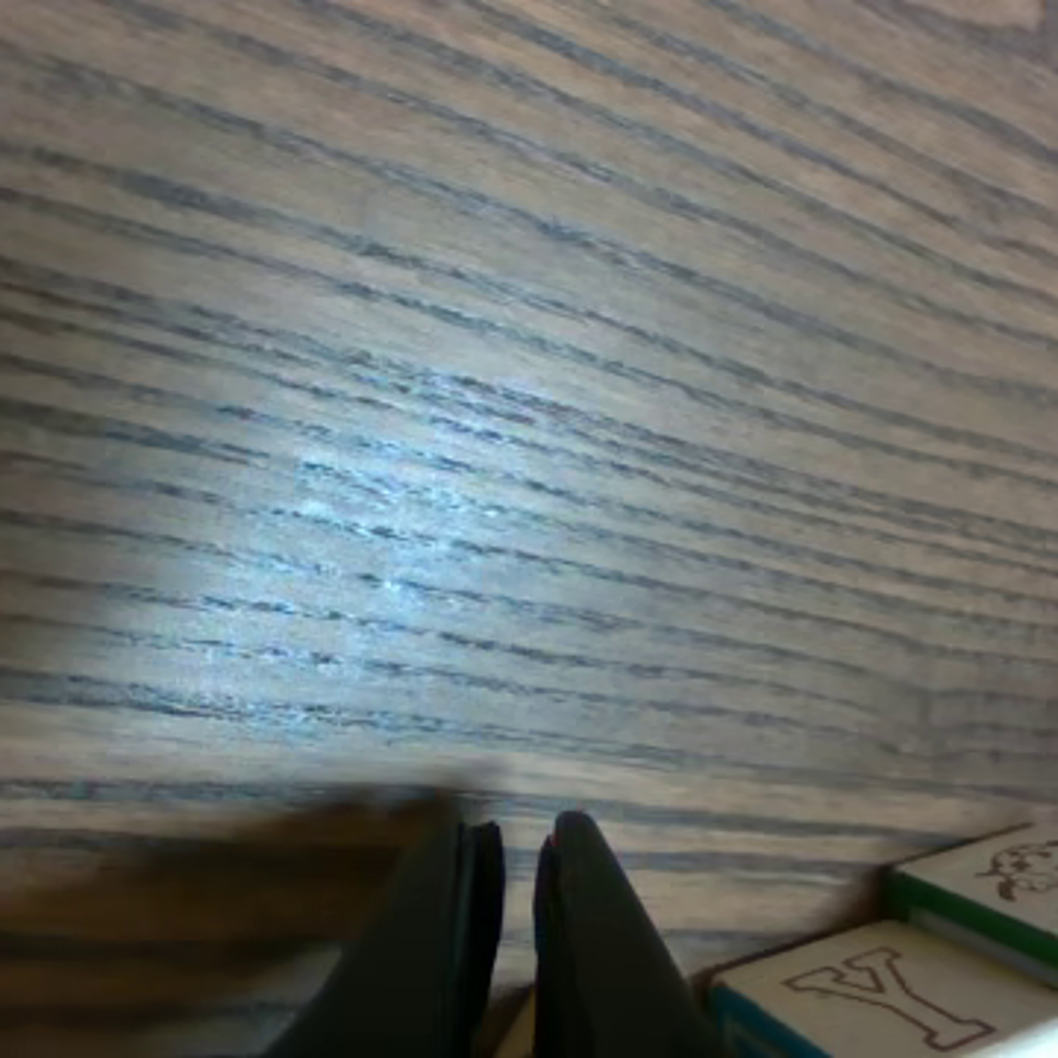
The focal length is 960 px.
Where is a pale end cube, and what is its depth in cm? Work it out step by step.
Position in the image: (883, 994)
Endpoints: (712, 990), (1047, 990)
Span in the image = 1047 - 712 = 335 px
True span: about 3.7 cm
Depth = focal length * true span / span in the image = 960 * 3.7 / 335 = 10.6 cm
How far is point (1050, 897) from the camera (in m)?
0.116
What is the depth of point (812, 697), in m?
0.125
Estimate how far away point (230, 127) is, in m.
0.096
